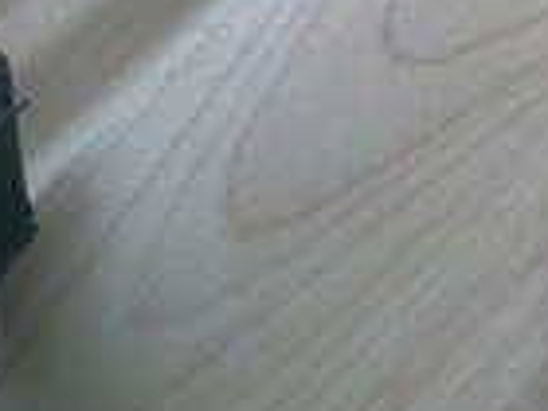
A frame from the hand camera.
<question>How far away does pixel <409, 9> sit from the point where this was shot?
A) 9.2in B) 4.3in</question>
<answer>B)</answer>
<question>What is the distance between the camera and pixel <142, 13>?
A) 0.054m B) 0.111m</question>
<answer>B)</answer>
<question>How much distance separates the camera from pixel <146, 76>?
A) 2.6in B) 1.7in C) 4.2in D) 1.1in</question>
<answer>C)</answer>
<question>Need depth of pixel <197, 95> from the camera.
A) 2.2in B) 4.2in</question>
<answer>B)</answer>
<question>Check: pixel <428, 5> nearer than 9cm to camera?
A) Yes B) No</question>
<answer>B)</answer>
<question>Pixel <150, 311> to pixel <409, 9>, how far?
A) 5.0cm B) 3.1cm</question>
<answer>A)</answer>
